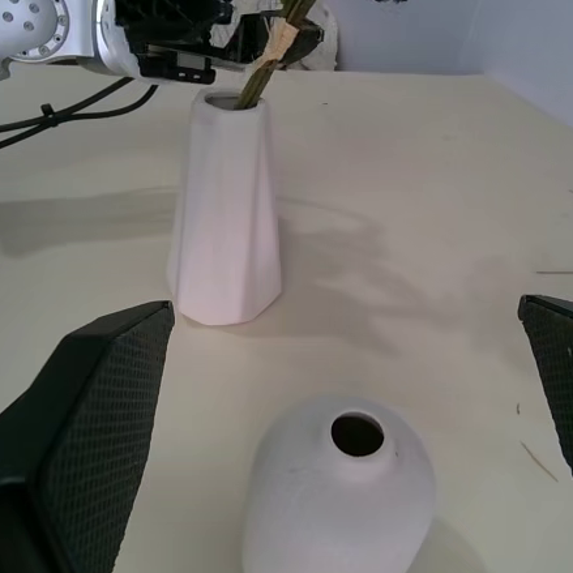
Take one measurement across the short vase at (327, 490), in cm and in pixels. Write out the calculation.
Physical size ~ 6.5 cm
Opposite edges: (248, 490), (435, 490)
Size in the image = 435 - 248 = 187 px
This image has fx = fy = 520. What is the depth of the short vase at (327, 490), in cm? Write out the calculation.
Depth = focal length * physical size / size in the image = 520 * 6.5 / 187 = 18.1 cm
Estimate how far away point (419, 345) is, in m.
0.346
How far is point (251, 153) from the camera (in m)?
0.282
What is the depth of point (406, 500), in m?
0.169
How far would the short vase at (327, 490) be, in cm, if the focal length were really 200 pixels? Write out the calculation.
Depth = focal length * physical size / size in the image = 200 * 6.5 / 187 = 7.0 cm
